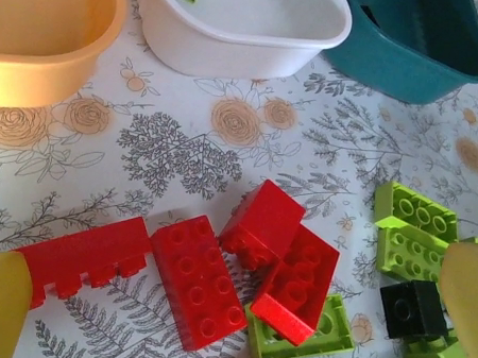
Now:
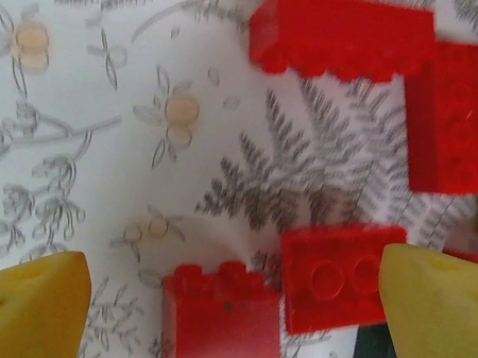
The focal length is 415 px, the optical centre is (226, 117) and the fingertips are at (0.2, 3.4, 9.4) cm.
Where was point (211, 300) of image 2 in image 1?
out of view
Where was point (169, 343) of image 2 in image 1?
out of view
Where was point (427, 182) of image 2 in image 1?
[188, 341]
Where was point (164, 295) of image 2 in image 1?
out of view
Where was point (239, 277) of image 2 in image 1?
out of view
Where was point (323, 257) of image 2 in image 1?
out of view
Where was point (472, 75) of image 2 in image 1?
[194, 245]
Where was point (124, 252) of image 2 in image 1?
out of view
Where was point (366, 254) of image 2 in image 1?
out of view
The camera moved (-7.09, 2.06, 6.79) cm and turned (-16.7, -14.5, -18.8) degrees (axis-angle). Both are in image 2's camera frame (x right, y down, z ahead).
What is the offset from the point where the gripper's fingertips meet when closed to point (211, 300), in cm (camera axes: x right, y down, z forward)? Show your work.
Match in image 1: out of view, so can't triangulate
Depth ≈ 12.1 cm
Right of the camera = (x − centre x) × depth / focal length = (211 − 226) × 12.1 / 415 = -0.4 cm
Down from the camera = (y − centre y) × depth / focal length = (300 − 117) × 12.1 / 415 = 5.3 cm
Offset = (right, down, depth) − fingertips = (-0.4, 5.3, 12.1) − (0.2, 3.4, 9.4) = (-0.6, 1.9, 2.7) cm
Between the fingers? no
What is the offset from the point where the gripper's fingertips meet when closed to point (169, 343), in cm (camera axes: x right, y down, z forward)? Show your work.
Match in image 1: out of view, so can't triangulate
Depth ≈ 12.8 cm
Right of the camera = (x − centre x) × depth / focal length = (169 − 226) × 12.8 / 415 = -1.8 cm
Down from the camera = (y − centre y) × depth / focal length = (343 − 117) × 12.8 / 415 = 7.0 cm
Offset = (right, down, depth) − fingertips = (-1.8, 7.0, 12.8) − (0.2, 3.4, 9.4) = (-2.0, 3.6, 3.4) cm
Between the fingers? no
